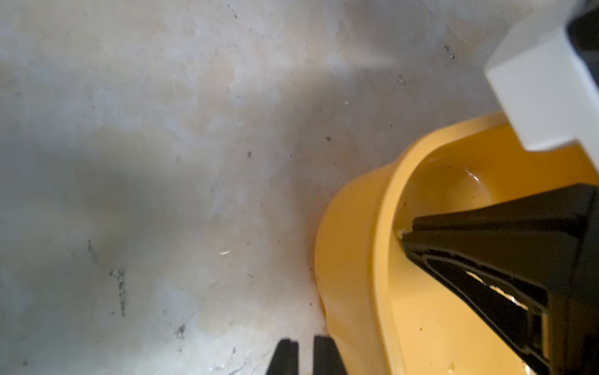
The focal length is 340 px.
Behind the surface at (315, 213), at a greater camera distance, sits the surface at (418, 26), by 4.5 cm.
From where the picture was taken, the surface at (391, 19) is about 20.5 cm away.
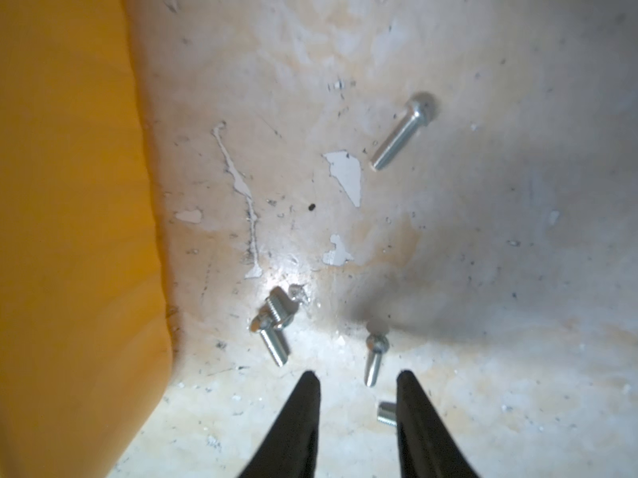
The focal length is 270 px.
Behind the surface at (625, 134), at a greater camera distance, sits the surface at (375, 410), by 4.2 cm.
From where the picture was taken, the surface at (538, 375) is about 10.9 cm away.
